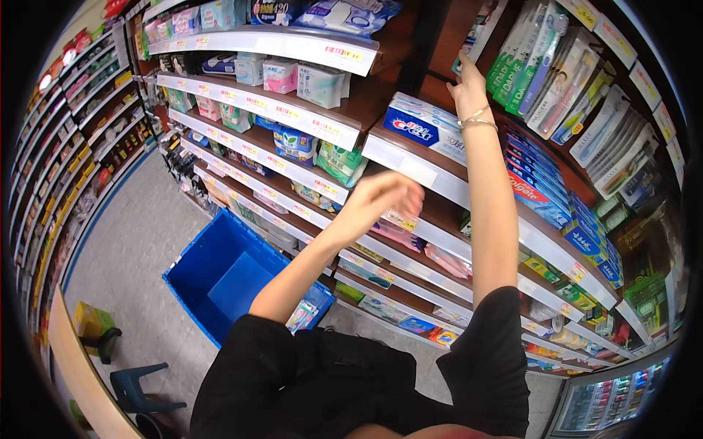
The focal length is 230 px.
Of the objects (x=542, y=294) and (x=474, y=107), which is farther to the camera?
(x=542, y=294)

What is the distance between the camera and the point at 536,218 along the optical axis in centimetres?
34.8

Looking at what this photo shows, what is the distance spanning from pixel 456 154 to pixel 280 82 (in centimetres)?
37.8

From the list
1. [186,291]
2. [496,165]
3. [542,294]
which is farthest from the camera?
[186,291]

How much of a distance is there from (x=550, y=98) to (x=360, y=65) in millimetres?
314

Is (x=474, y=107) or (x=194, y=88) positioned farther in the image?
(x=194, y=88)

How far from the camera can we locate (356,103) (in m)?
0.438

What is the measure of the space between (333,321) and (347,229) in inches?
49.36

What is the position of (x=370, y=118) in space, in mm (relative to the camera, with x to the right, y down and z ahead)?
(32, -184, 393)

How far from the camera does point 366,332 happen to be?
1313mm

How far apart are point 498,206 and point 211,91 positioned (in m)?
0.670

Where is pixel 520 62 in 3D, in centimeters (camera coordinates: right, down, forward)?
(24.4, -22.6, 20.1)

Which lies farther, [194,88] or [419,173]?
[194,88]

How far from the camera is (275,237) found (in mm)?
1047

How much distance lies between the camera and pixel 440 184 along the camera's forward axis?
0.368 m

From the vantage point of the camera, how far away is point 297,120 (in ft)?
1.333

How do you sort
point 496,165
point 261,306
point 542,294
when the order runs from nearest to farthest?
point 496,165 → point 261,306 → point 542,294

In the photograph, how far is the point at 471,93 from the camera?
0.258 meters

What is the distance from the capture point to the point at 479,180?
27.0 centimetres

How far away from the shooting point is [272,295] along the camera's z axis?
325 millimetres

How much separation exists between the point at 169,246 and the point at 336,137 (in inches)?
69.96

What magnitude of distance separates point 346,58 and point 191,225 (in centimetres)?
179.1

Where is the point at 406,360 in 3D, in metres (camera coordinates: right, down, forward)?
(0.142, 0.384, 0.505)
